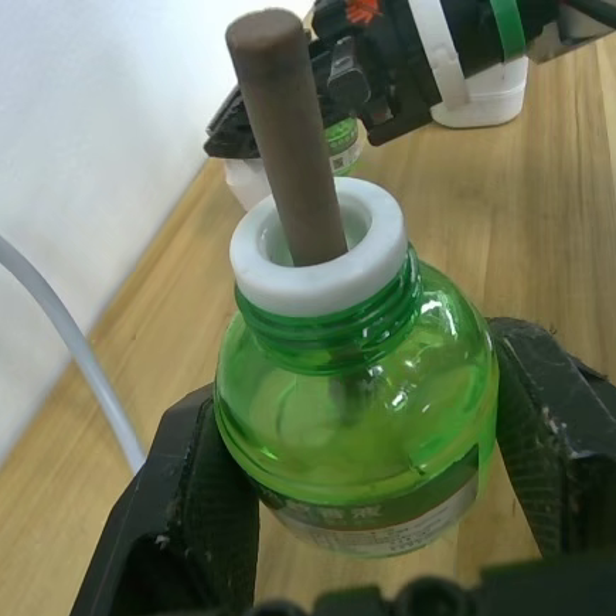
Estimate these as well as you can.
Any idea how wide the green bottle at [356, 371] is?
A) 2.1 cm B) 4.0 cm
B
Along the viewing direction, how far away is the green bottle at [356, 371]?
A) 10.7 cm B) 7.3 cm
B
